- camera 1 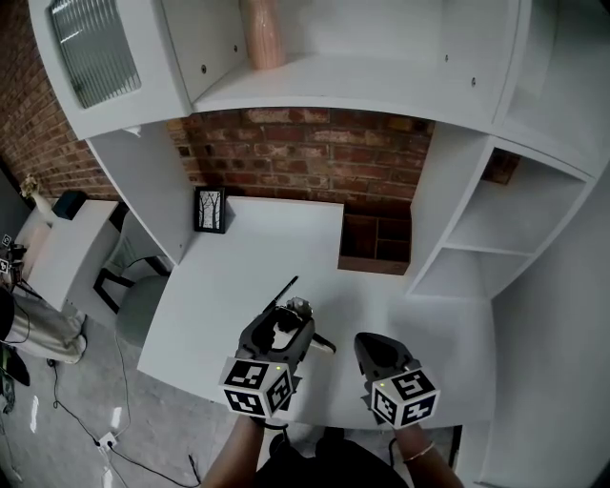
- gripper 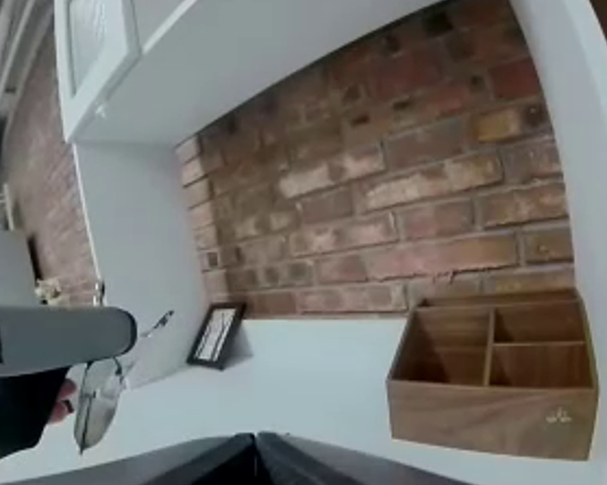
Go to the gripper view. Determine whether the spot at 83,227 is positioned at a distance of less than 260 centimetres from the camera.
yes
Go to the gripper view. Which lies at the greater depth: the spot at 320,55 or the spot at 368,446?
spot at 320,55
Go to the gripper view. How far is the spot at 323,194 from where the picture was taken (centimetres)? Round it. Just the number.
62
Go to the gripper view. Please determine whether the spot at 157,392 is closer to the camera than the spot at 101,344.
no
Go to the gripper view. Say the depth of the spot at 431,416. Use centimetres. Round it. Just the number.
29
